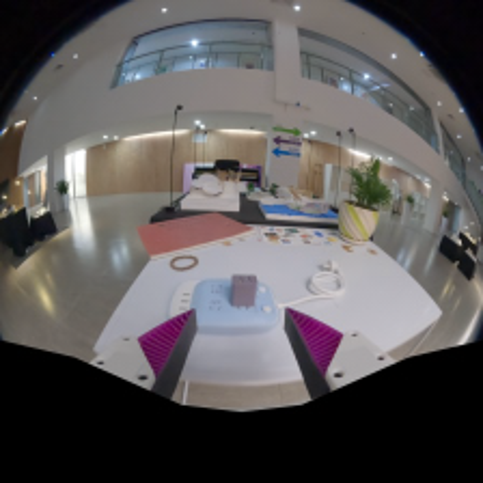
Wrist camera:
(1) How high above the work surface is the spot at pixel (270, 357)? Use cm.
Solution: It's 0.0 centimeters up.
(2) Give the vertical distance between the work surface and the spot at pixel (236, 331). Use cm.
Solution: Its height is 1.6 centimeters.
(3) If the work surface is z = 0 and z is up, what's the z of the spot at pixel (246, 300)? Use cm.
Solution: It's 5.1 centimeters up.
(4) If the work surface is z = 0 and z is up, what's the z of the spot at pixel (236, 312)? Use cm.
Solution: It's 3.7 centimeters up.
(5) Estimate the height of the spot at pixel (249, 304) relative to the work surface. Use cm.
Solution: Its height is 4.3 centimeters.
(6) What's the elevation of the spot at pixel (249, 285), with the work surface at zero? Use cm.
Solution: Its height is 8.0 centimeters.
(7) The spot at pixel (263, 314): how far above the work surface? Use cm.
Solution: It's 3.4 centimeters up.
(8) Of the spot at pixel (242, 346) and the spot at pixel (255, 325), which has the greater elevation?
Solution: The spot at pixel (255, 325) is higher.
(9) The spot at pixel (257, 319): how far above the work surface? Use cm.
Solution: Its height is 3.2 centimeters.
